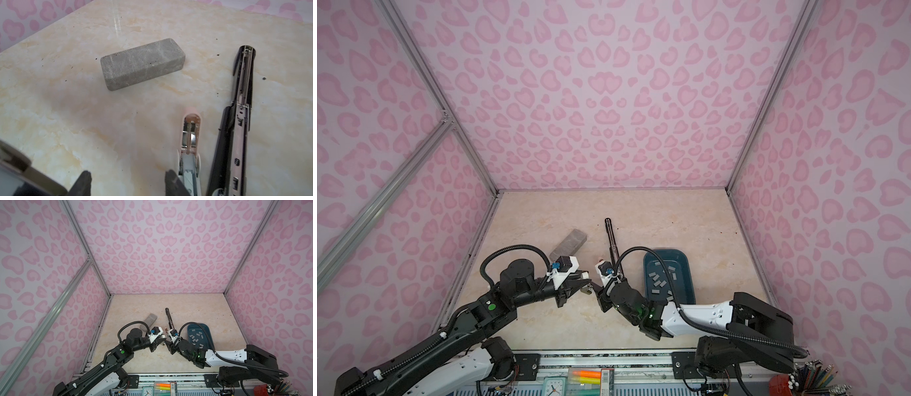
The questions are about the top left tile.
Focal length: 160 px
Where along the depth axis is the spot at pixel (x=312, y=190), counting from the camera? 0.233 m
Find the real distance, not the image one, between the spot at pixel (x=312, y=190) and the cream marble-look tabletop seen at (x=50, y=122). 0.367 m
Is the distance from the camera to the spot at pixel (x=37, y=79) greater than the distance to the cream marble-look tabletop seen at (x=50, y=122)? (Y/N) Y
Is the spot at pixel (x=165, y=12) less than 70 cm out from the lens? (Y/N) Y
